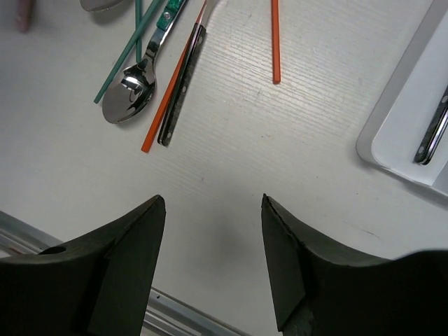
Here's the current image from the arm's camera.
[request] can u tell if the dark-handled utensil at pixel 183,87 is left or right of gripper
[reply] Left, judging by the image.
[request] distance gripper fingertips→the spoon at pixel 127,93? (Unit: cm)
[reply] roughly 15.4 centimeters
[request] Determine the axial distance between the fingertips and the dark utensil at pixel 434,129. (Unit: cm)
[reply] Around 9.8 centimeters to go.
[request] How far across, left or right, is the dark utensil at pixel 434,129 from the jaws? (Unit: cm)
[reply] My estimate is 18.9 centimeters right.
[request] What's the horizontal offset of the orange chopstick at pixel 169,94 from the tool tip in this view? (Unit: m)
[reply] 0.047 meters left, approximately.
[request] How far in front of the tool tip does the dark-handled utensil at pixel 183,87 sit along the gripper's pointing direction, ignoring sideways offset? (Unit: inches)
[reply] Roughly 5.6 inches.
